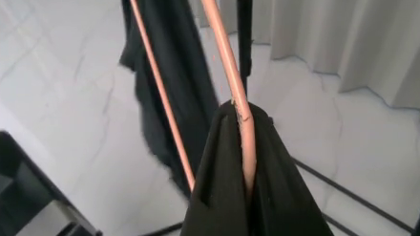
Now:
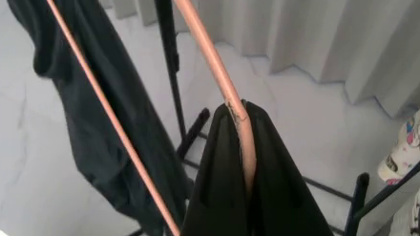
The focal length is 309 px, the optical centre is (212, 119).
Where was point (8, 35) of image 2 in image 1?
[105, 34]
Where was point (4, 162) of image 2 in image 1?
[87, 140]
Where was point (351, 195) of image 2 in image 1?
[413, 227]
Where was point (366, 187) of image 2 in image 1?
out of view
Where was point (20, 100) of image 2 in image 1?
[107, 90]
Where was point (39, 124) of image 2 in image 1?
[120, 112]
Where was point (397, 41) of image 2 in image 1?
out of view
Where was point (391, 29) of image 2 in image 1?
out of view
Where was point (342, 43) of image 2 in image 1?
out of view
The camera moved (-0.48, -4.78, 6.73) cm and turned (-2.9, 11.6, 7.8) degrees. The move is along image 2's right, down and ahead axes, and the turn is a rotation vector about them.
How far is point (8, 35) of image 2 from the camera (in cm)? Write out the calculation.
Match in image 1: (105, 34)
Lens distortion: small
Without the rotation = (105, 34) rotated by (2.9, -11.6, -7.8) degrees = (13, 29)
Disparity in y = 29 - 35 = -6 px, too small to triangulate
Estimated depth ≈ 165.3 cm
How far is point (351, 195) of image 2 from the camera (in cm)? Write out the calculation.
Match in image 1: (413, 227)
Lens distortion: small
Without the rotation = (413, 227) rotated by (2.9, -11.6, -7.8) degrees = (341, 179)
Disparity in y = 179 - 195 = -16 px
Pixels from centre = 179 - 119 = 60 px
Depth = (focal length × move down - pixels from centre × move ahead) / disparity = (309 × (-4.78) - 60 × 6.73) / (-16) = (-1477.02 - 403.8) / (-16) = -1880.82 / (-16) = 117.6 cm
